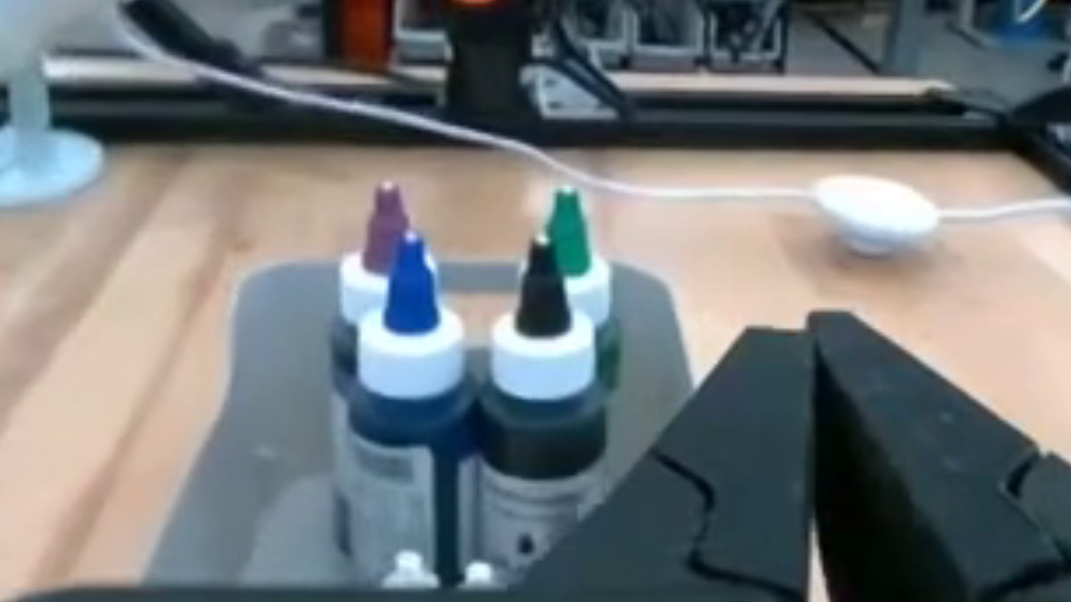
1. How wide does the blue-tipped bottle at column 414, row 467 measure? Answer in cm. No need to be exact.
About 3 cm.
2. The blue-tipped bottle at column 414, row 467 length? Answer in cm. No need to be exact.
About 8 cm.
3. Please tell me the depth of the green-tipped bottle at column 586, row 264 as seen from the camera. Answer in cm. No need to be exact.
About 32 cm.
